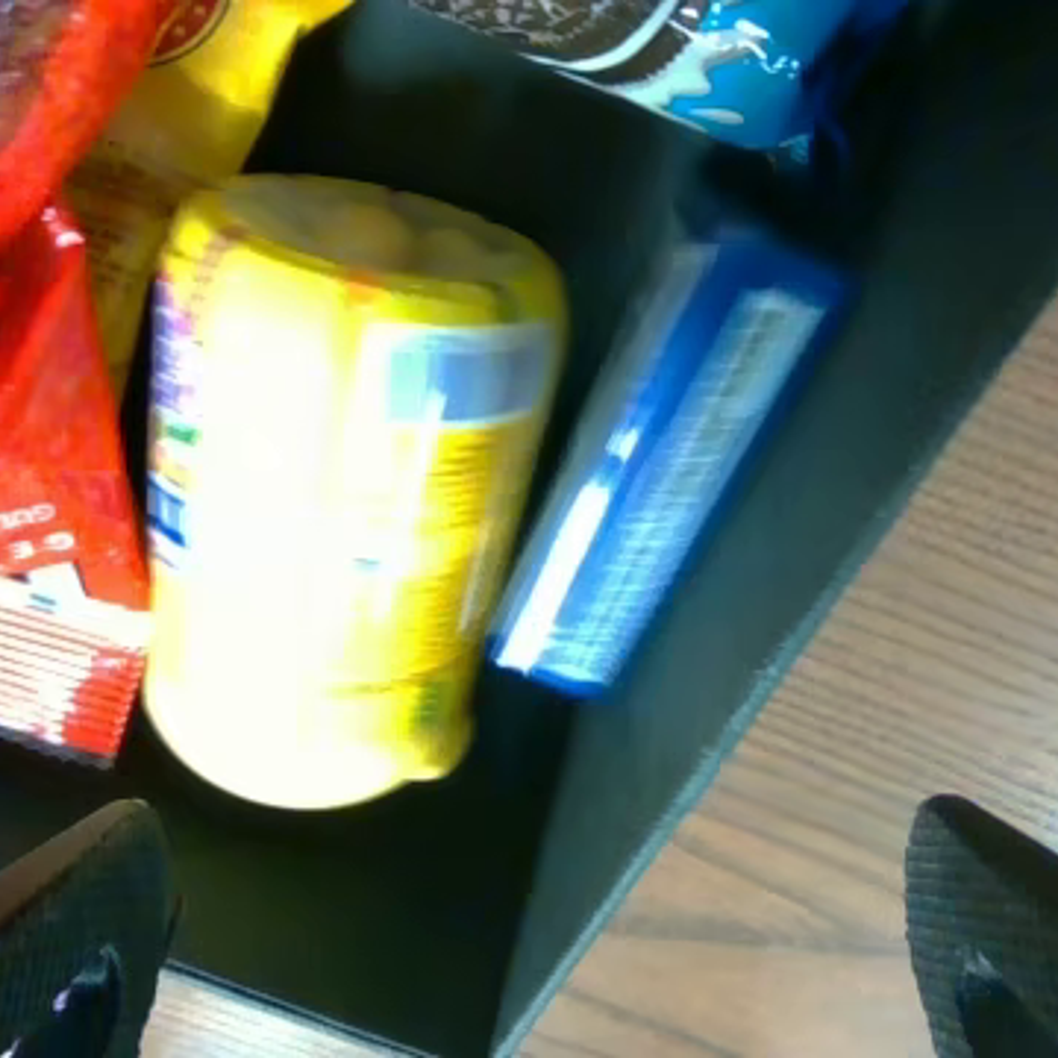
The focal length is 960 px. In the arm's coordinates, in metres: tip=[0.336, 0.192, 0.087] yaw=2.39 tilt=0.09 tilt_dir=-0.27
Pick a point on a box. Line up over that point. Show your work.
Box: pixel (404, 912)
Where the gripper would land: (555, 592)
Offset right in the image: about -0.024 m
Offset up in the image: about -0.059 m
Image right, in the arm's axes = (cos(yaw), sin(yaw)) = (cos(2.39), sin(2.39)) = (-0.731, 0.683)
Image up, in the arm's axes = (-sin(yaw), cos(yaw)) = (-0.683, -0.731)
Move = offset right * image right + offset up * image up = -0.024 * (-0.731, 0.683) + (-0.059) * (-0.683, -0.731) = (0.058, 0.027) m
Goal = tip + move = (0.336, 0.192) + (0.058, 0.027) = (0.394, 0.219) m
Distance to move = sqrt(0.058^2 + 0.027^2) = 0.064 m
Already lined up (within 0.02 m)? 0.064 >= 0.02, so no
